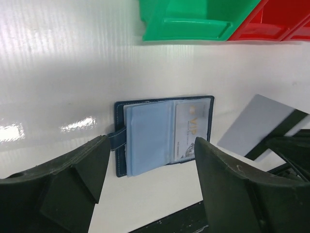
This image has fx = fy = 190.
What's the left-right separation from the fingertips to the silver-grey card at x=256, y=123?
4.3 in right
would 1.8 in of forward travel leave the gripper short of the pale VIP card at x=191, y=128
yes
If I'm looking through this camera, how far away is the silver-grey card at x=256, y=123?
7.6 in
